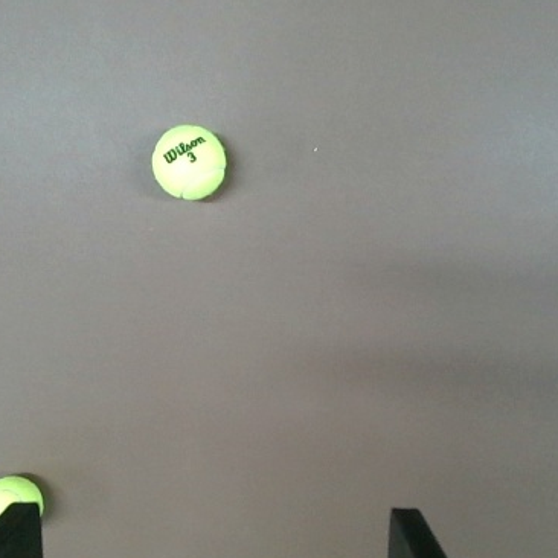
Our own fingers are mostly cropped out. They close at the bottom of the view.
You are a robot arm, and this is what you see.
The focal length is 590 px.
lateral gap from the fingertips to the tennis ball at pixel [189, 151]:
Left by 48 millimetres.
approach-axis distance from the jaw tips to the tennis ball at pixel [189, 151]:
390 millimetres.
